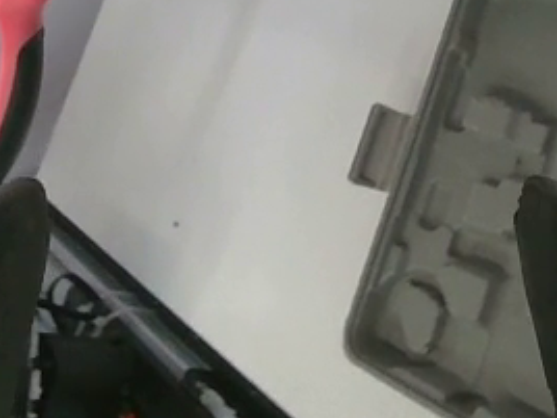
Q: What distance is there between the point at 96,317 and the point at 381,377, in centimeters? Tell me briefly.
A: Approximately 27.7 centimetres.
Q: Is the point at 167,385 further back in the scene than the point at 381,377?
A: Yes.
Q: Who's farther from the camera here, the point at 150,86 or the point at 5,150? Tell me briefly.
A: Probably the point at 150,86.
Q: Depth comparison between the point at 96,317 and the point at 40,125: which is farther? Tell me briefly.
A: The point at 40,125.
